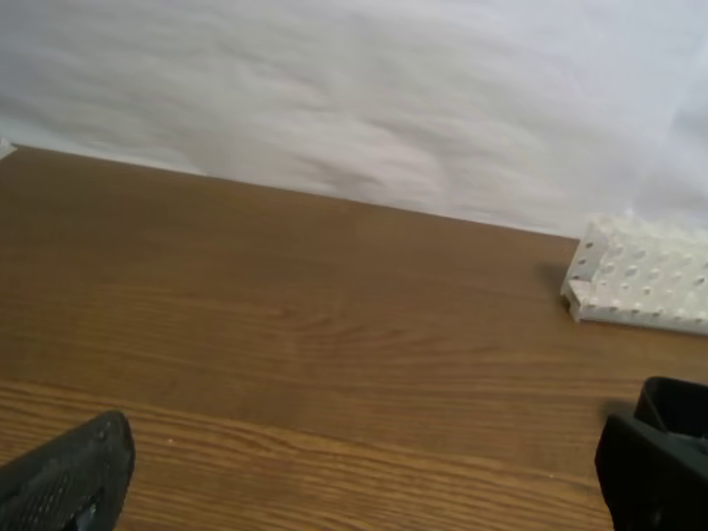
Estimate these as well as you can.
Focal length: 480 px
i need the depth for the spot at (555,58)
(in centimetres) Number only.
52.6
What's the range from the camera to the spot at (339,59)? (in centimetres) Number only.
55.1
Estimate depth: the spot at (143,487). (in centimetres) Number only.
26.0
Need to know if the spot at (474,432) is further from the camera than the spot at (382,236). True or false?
False.
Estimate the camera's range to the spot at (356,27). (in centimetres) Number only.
53.2
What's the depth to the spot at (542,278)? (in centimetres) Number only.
52.0
